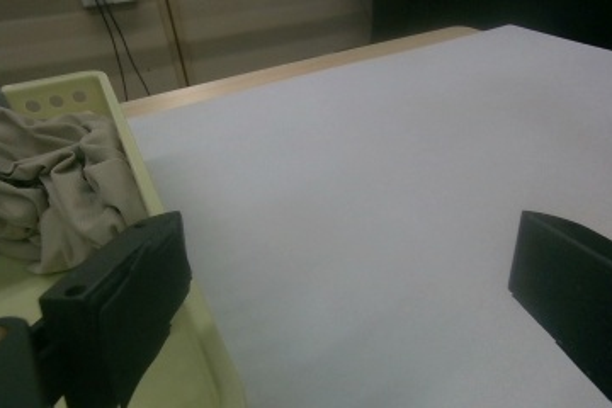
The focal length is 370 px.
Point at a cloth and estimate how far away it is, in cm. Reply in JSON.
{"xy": [36, 186], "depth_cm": 21.2}
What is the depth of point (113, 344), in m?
0.06
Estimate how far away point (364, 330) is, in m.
0.20
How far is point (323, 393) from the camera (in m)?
0.17
